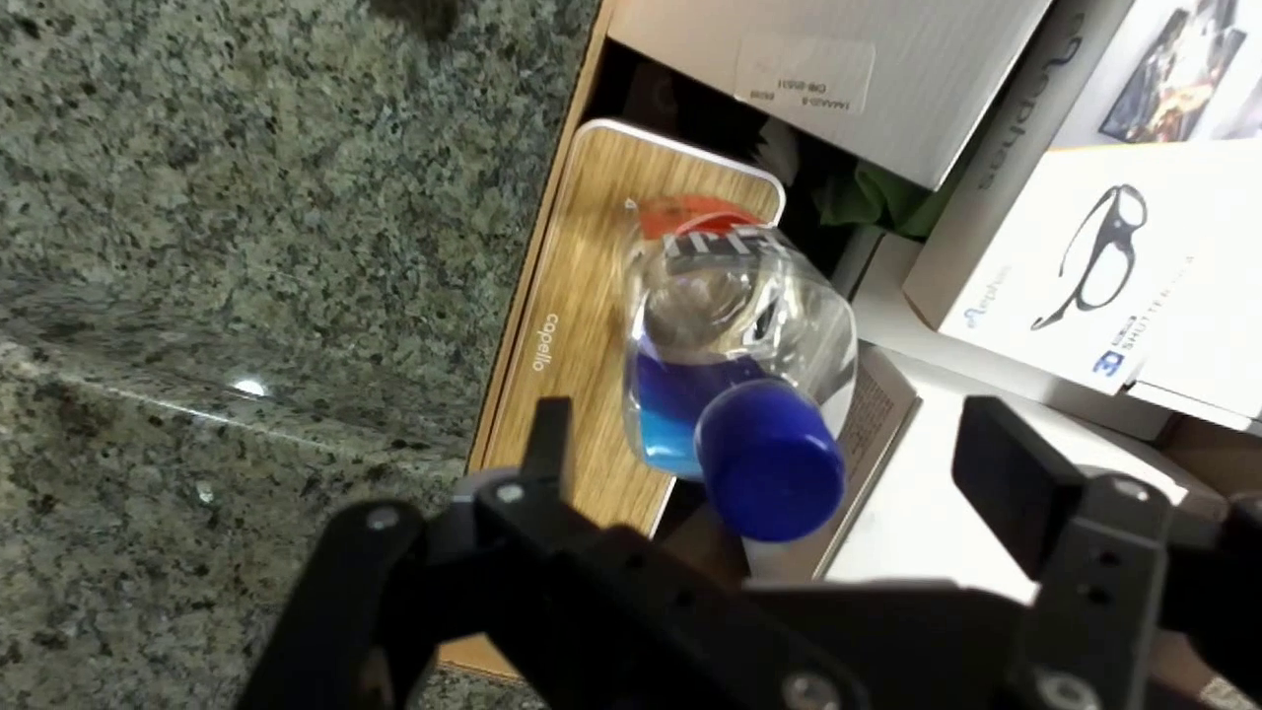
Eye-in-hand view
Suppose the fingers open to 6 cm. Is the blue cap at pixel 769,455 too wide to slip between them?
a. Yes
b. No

b

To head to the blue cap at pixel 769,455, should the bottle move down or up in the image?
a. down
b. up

a

